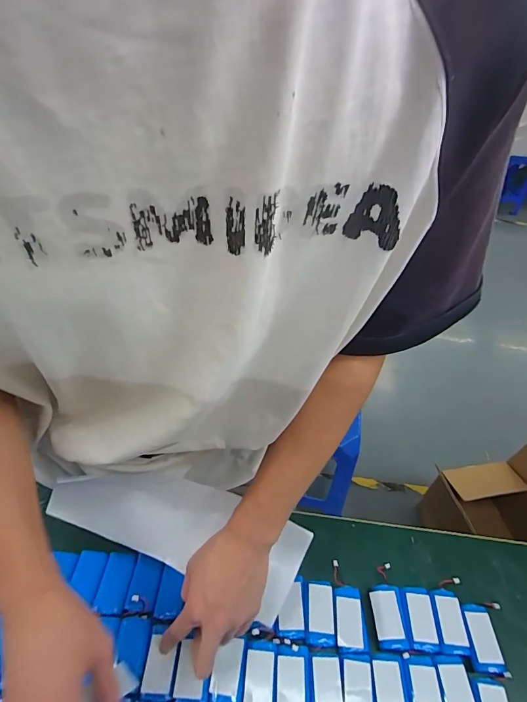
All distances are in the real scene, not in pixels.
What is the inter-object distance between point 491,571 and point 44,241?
0.663 meters

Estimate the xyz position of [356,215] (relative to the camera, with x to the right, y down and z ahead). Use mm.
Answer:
(58, -85, 238)

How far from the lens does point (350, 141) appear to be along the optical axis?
0.196 metres

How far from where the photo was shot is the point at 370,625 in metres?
0.463

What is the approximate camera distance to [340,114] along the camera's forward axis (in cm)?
18.5

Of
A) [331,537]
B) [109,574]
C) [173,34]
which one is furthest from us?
[331,537]

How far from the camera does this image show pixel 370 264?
25.3 centimetres

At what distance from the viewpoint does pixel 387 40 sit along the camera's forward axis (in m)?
0.174

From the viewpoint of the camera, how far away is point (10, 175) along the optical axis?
0.554 feet

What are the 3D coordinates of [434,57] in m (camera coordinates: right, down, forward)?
(0.081, -0.139, 0.180)

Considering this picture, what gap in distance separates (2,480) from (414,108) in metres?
0.412

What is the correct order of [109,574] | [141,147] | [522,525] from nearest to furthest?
[141,147] < [109,574] < [522,525]

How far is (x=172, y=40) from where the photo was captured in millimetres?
148

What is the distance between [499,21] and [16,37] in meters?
0.207

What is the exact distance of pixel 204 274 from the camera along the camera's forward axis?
22.9 centimetres

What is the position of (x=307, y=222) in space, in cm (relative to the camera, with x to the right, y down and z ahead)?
(2.6, -7.7, 22.6)

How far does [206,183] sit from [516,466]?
1.224 metres

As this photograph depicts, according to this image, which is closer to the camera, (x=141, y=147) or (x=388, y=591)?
(x=141, y=147)

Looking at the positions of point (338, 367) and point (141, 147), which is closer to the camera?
point (141, 147)

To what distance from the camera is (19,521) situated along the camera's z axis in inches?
13.05

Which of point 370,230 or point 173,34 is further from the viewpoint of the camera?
point 370,230

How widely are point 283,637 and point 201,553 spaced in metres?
0.155

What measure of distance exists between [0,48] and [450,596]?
2.124 ft
